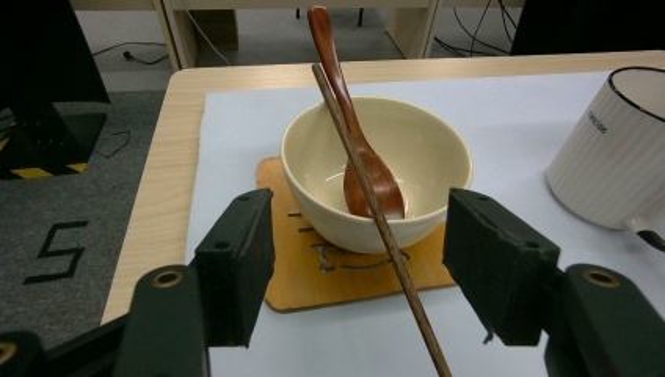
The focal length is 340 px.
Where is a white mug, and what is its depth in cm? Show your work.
Location: (606, 172)
Edge pixels: (606, 82), (606, 226)
Size in pixels = 226 − 82 = 144 px
Actual size ≈ 10.8 cm
Distance from the camera = focal length × actual size ÷ size in pixels = 340 × 10.8 ÷ 144 = 25.5 cm
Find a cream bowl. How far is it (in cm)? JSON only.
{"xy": [424, 151], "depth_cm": 25.6}
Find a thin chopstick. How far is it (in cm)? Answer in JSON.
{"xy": [370, 197], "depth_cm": 17.8}
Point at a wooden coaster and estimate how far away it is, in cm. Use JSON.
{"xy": [327, 275], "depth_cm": 22.6}
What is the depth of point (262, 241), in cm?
8.9
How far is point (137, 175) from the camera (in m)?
1.19
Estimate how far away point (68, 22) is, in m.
1.02
